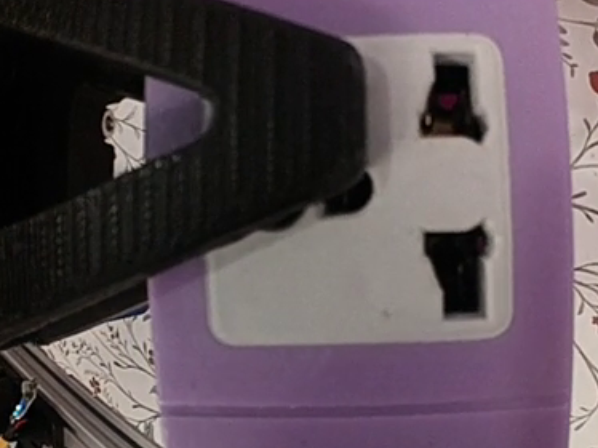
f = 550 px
Q: What's the range from the camera to the point at (421,437)?
[1] 2.2 in [2] 3.9 in
A: [1]
Q: Which is further off, the point at (382,402) or the point at (103,152)?
[1] the point at (382,402) [2] the point at (103,152)
A: [2]
Q: If I'm looking through this camera, how far away is the point at (462,426)?
[1] 2.2 in [2] 1.3 in [3] 3.5 in
A: [1]
Q: The point at (469,135) is how far from the camera?
[1] 2.1 in [2] 4.2 in
A: [1]
Q: For this image, determine the depth of the point at (135,424).
[1] 24.1 in [2] 14.7 in [3] 39.5 in [4] 64.8 in
A: [2]
Q: From the camera, how far is the point at (586,300)?
[1] 4.1 in [2] 7.6 in
A: [2]
